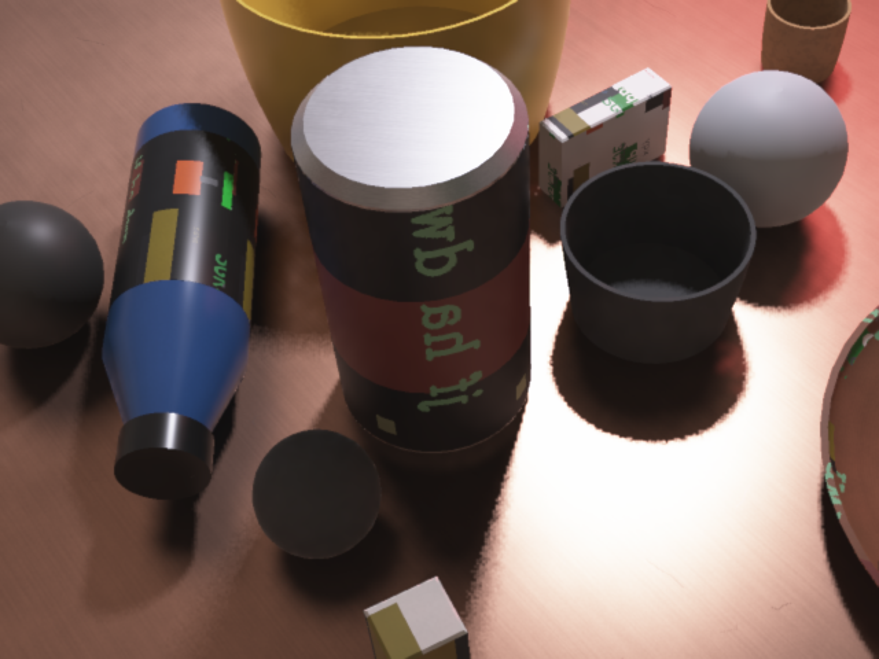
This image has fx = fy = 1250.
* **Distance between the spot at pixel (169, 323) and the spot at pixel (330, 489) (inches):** 3.1 in
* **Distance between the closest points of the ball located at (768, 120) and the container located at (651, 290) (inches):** 0.2 in
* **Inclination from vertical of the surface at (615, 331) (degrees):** 7°
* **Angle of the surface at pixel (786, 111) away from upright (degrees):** 68°
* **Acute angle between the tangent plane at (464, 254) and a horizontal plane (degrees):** 90°
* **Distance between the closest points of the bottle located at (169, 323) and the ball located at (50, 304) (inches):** 0.2 in
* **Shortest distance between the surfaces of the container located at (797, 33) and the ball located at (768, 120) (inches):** 1.7 in
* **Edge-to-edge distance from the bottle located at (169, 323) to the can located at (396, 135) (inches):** 1.2 in
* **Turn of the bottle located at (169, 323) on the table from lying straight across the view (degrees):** 87°
